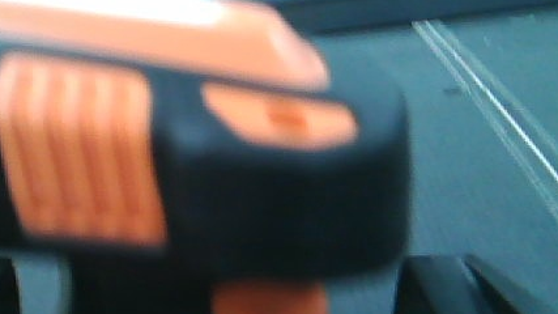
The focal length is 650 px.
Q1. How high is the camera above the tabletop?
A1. 18.9 centimeters

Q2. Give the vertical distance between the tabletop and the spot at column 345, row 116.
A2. 15.1 centimeters

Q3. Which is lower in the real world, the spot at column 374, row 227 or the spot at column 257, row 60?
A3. The spot at column 374, row 227

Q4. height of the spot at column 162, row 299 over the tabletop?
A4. 12.2 centimeters

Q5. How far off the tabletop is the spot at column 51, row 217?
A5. 14.5 centimeters

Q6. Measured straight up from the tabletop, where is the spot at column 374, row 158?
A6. 14.5 centimeters

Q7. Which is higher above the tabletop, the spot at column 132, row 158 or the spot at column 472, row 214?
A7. The spot at column 132, row 158

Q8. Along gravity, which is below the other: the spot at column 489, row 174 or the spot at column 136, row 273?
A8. The spot at column 489, row 174

